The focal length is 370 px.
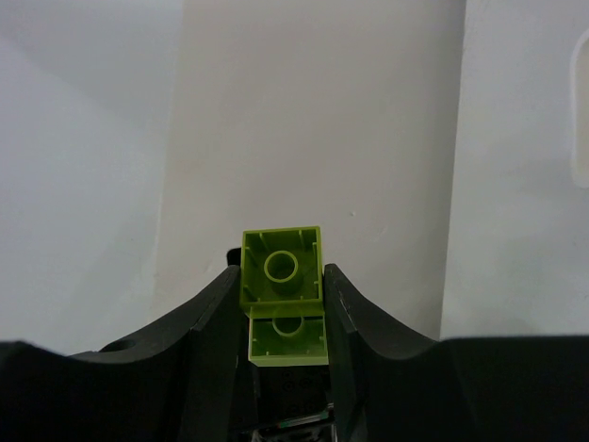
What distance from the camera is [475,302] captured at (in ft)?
1.641

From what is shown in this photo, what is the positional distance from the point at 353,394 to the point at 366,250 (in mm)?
662

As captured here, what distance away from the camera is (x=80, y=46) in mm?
776

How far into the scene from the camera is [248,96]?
736 millimetres

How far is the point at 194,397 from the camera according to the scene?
7.5 centimetres

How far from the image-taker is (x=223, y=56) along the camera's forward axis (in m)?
0.740

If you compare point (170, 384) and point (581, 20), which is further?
point (581, 20)

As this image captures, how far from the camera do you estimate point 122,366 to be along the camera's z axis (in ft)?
0.149

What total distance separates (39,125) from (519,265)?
2.977ft

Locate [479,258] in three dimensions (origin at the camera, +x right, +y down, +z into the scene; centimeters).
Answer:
(25.2, 5.1, 50.2)

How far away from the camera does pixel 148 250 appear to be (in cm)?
76.8

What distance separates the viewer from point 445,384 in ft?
0.117

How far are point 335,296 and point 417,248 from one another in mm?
646

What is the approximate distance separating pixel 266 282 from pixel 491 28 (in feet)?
1.856

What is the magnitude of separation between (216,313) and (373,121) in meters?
0.683

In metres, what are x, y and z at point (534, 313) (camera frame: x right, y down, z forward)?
(0.234, 0.090, 0.357)

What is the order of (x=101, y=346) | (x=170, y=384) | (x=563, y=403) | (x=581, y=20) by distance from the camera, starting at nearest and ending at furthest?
(x=563, y=403) < (x=170, y=384) < (x=581, y=20) < (x=101, y=346)

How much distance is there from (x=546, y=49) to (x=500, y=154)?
0.127 metres

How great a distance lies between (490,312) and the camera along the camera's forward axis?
0.452 m

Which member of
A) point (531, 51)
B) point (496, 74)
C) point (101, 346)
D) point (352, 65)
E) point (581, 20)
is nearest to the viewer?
point (581, 20)

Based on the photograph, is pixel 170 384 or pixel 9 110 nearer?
pixel 170 384

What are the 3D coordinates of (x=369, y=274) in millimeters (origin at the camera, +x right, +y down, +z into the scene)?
(146, 104, 719)

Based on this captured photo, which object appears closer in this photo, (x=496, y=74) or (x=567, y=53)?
(x=567, y=53)
